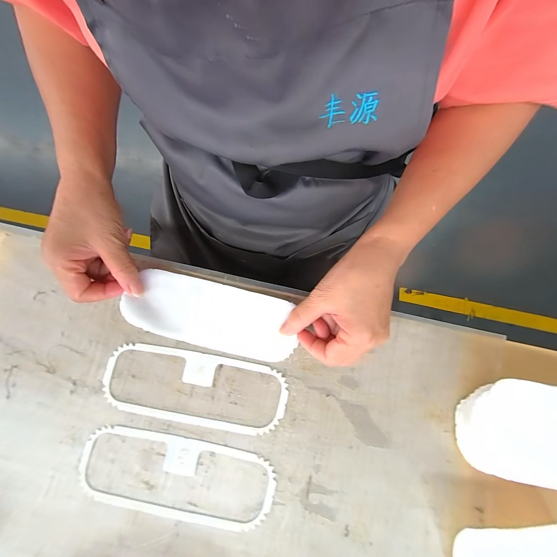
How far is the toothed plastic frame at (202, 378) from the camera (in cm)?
25.4
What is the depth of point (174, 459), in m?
0.234
